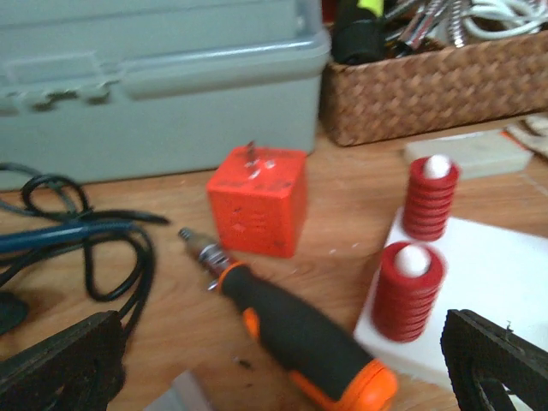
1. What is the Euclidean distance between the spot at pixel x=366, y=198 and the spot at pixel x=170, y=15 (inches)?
8.4 inches.
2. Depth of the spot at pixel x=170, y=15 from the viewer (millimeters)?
246 millimeters.
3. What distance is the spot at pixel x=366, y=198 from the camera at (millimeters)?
295 millimeters.
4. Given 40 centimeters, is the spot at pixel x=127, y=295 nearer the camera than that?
Yes.
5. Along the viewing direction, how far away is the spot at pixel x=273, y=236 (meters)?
0.237 meters.
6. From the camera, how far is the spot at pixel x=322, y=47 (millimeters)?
262 millimeters.
